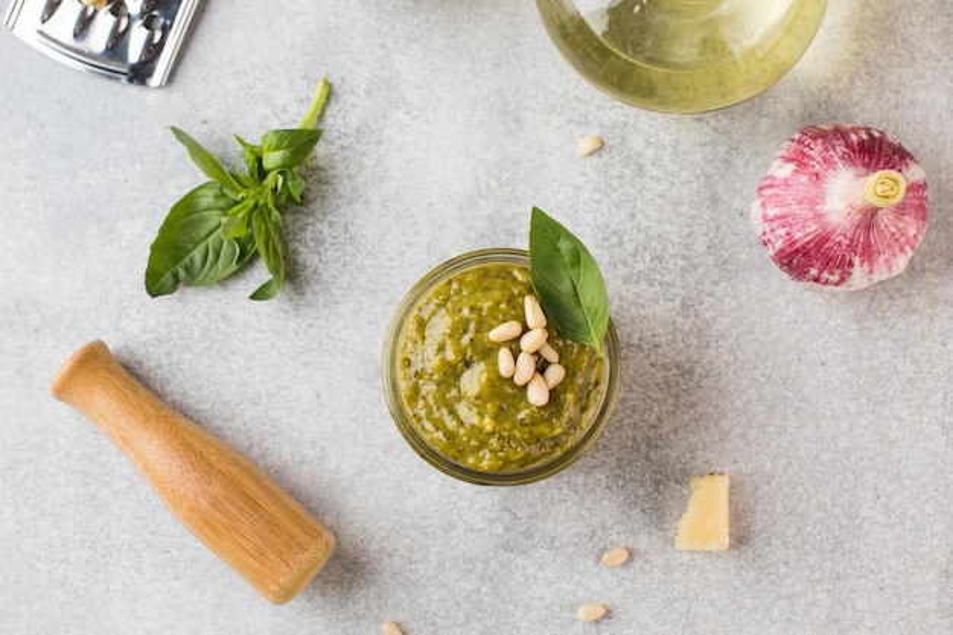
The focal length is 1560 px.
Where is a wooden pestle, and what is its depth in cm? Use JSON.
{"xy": [201, 477], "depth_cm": 50.9}
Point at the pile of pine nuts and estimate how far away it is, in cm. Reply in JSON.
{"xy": [529, 354], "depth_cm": 47.5}
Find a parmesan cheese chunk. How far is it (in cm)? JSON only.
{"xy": [705, 515], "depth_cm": 52.6}
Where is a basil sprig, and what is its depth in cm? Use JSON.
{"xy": [235, 210], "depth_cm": 51.3}
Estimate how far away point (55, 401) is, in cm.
53.3
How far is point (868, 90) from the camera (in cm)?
52.8
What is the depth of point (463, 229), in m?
0.53
